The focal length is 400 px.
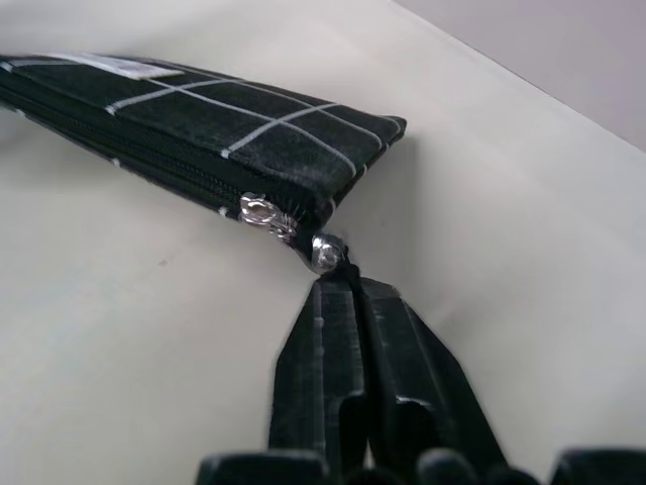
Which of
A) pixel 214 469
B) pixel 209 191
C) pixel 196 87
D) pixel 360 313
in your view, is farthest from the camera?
pixel 196 87

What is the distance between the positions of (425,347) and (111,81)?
0.478ft

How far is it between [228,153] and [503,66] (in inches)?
9.42

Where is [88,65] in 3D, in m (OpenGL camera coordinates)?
(-0.092, 0.071, -0.159)

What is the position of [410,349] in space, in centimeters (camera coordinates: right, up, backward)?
(1.5, -1.7, -6.5)

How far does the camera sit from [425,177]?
8.39 inches

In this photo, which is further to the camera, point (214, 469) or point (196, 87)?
point (196, 87)

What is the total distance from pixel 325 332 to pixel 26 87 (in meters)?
0.146

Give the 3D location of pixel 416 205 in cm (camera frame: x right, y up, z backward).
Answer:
(5.0, 1.8, -20.1)

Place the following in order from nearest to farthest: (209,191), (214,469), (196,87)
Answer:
(214,469) → (209,191) → (196,87)

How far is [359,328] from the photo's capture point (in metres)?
0.071

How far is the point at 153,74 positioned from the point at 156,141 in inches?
2.36

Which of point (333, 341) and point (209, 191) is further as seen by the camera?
point (209, 191)

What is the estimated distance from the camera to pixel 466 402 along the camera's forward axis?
0.200ft

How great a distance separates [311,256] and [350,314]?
3.4 cm

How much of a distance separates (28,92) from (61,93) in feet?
0.060

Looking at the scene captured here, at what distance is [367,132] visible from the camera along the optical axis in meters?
0.162

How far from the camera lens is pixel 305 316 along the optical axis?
0.073 meters

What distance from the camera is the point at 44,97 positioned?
13.8cm

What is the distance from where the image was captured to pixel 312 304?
76mm

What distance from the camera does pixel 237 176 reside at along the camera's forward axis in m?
0.110

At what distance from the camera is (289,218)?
10.5 cm

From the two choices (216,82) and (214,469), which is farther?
(216,82)
